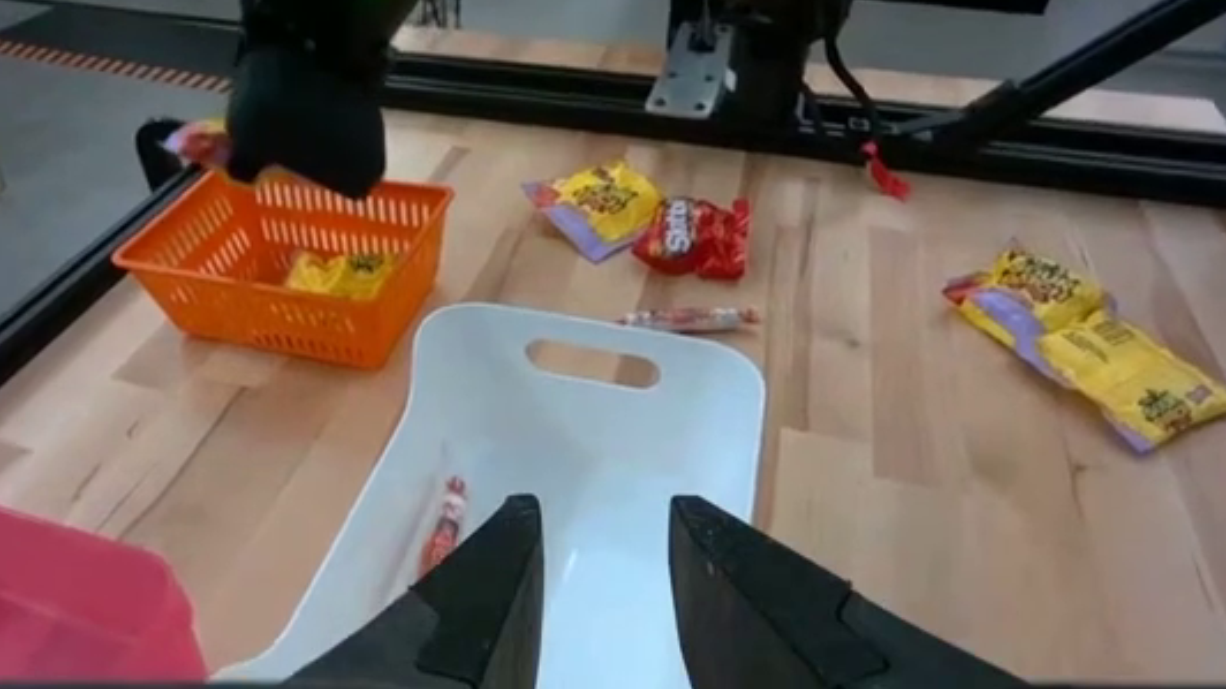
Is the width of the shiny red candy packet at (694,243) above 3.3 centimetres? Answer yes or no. Yes
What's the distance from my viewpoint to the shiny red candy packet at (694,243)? About 17.8 inches
